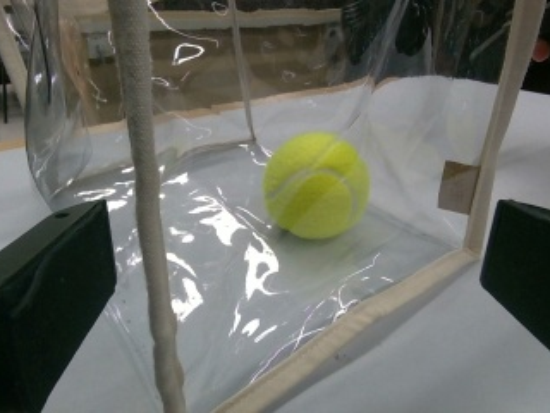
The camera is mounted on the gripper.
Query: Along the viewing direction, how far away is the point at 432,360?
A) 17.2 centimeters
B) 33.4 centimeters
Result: A
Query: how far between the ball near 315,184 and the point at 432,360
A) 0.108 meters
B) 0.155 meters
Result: A
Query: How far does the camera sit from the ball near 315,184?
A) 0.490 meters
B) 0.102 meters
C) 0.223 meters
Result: C
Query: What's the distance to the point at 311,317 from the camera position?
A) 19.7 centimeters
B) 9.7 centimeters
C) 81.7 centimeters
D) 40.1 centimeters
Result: A
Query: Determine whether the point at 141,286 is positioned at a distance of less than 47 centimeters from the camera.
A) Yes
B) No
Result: A
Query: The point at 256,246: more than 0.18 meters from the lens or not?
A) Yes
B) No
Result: A
